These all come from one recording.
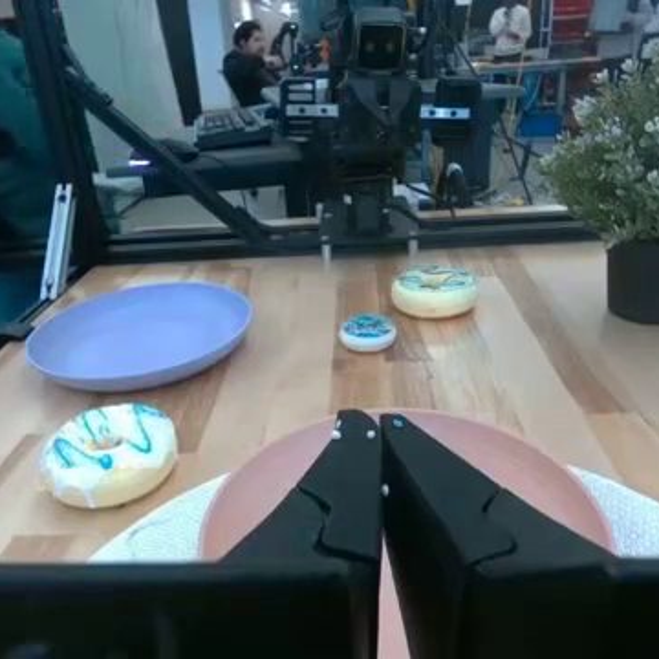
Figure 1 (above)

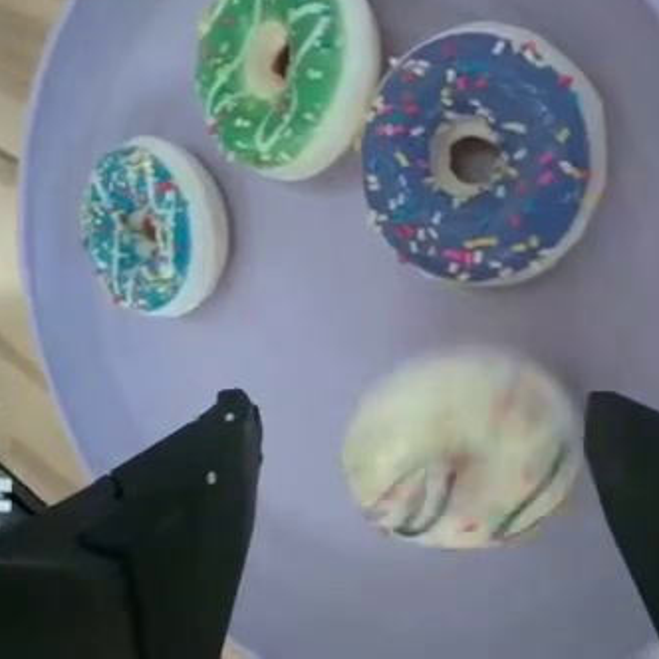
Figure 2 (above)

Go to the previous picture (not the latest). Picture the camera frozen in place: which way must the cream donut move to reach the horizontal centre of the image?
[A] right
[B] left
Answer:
A
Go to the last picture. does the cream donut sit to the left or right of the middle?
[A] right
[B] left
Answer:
A
